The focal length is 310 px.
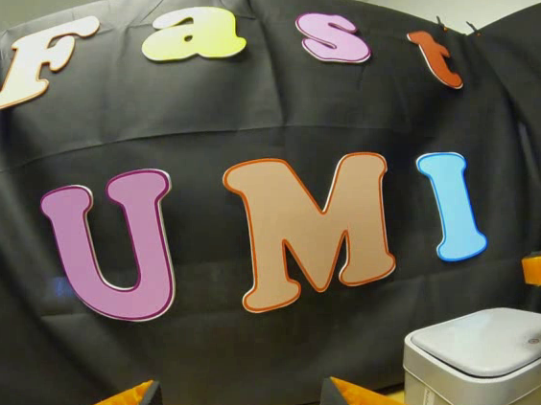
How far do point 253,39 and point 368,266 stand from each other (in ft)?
2.064

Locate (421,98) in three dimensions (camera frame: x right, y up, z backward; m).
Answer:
(0.396, 0.325, -0.697)

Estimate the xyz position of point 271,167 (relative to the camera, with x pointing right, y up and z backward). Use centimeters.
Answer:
(0.3, 7.4, -55.7)

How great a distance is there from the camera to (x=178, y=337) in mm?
503

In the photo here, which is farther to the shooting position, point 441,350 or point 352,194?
point 352,194

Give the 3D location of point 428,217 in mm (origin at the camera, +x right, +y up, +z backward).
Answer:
(353, -25, -623)

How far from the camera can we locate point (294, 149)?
1.931 ft

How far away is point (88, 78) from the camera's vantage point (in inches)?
22.38

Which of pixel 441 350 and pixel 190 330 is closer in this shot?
pixel 441 350

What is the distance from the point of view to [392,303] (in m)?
0.578

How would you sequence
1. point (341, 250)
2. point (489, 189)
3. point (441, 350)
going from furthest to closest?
point (489, 189) → point (341, 250) → point (441, 350)

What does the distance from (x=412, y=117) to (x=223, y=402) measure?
86.4 centimetres

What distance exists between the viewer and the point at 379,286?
1.892 ft

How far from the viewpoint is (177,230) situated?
0.522m

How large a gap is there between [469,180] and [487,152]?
0.142m

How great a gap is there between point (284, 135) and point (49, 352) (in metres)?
0.722

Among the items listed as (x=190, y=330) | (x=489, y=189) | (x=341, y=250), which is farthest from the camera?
(x=489, y=189)

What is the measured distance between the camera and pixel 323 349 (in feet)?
1.766

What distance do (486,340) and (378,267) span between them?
319mm

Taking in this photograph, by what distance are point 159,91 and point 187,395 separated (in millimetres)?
738

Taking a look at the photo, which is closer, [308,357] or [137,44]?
[308,357]

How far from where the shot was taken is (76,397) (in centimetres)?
45.2

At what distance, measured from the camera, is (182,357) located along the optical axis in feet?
1.649
